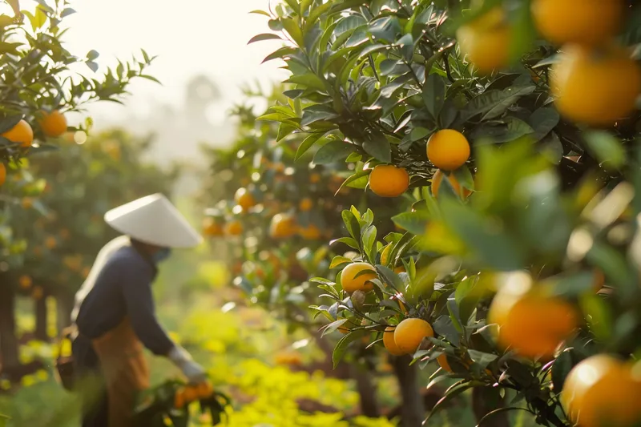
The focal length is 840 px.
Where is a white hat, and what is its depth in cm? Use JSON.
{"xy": [154, 223], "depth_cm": 371.9}
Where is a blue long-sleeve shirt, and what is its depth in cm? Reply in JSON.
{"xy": [122, 300], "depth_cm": 354.8}
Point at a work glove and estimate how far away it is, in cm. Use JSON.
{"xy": [187, 364], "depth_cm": 348.0}
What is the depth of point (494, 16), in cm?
192.3
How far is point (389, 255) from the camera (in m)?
2.342
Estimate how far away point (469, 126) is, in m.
2.262
